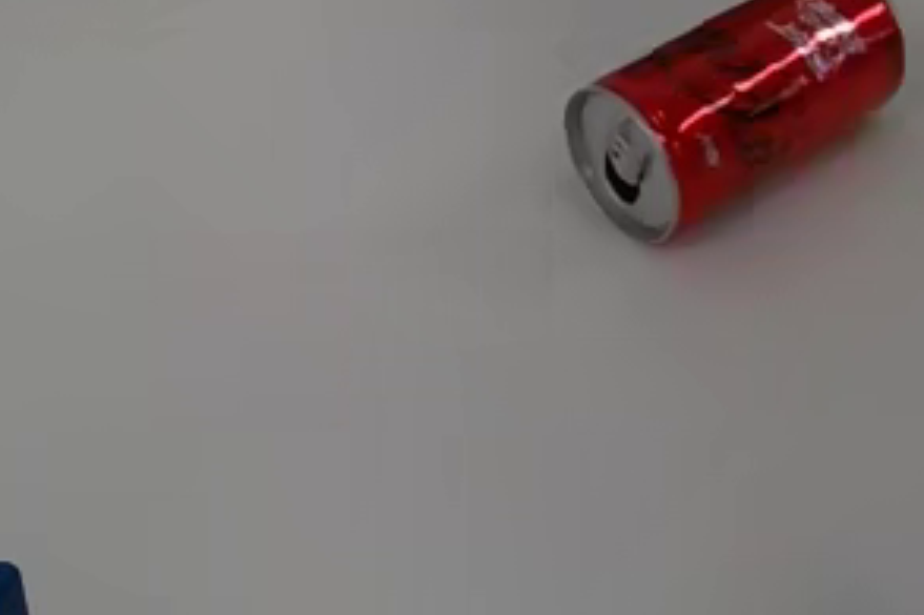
Input: how wide would u say the red can is
Output: Roughly 0.050m
Input: How long is the red can in reality?
Output: Roughly 0.109m
Input: depth of the red can
Output: Roughly 0.357m
